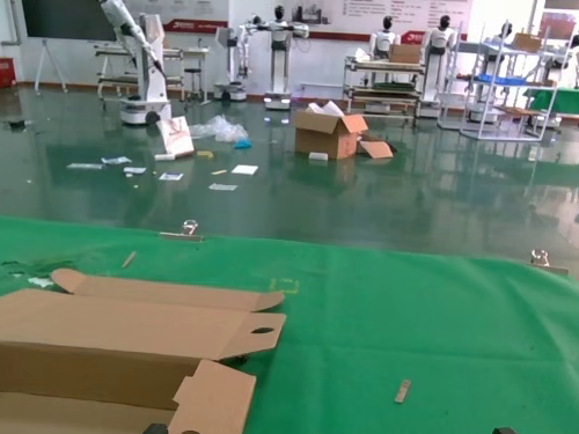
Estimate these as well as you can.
The box near <68, 409> sits 1.3 ft from the camera.
Between the surface at <272, 262> and the surface at <86, 152>, the one that lies farther from the camera is the surface at <86, 152>.
From the box near <68, 409> to the surface at <266, 130> it is 14.9 ft.
The surface at <59, 10> has a depth from the camera of 17.9 ft.
Measured point to point, the surface at <19, 54> and the surface at <86, 152> are 9.4 ft apart.
